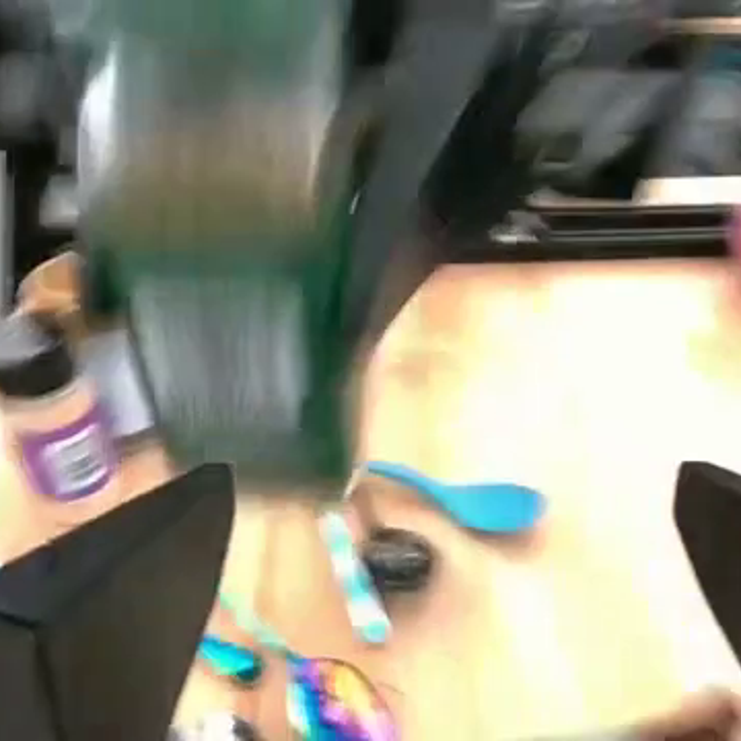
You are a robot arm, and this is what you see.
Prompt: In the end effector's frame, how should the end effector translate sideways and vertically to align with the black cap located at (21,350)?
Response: 17.9 cm left; 4.1 cm down.

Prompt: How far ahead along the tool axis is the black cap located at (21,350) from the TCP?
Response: About 19.2 cm.

